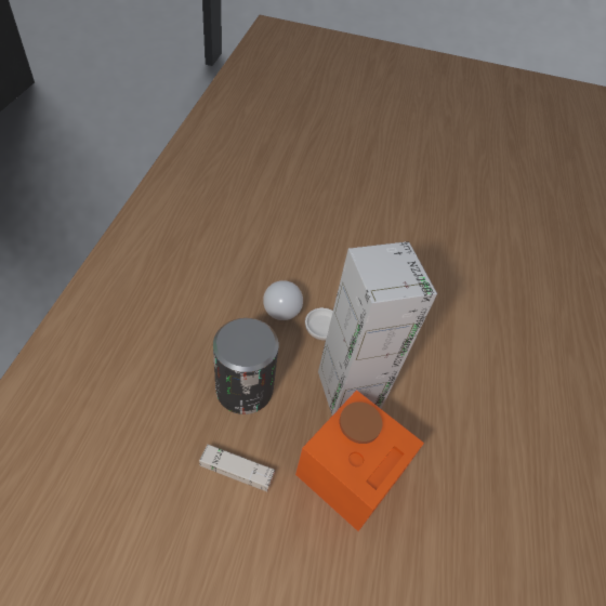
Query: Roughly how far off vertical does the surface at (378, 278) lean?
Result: 90 deg
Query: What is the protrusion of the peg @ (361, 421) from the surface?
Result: 6 mm
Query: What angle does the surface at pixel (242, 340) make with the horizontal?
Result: 0 deg
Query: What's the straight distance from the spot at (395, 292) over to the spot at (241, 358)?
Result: 189 mm
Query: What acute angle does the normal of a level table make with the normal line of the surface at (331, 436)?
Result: 0 deg
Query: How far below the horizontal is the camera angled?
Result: 51 deg
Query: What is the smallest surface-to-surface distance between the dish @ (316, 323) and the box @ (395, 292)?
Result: 43 mm
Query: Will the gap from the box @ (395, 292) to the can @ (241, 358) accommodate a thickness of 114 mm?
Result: no
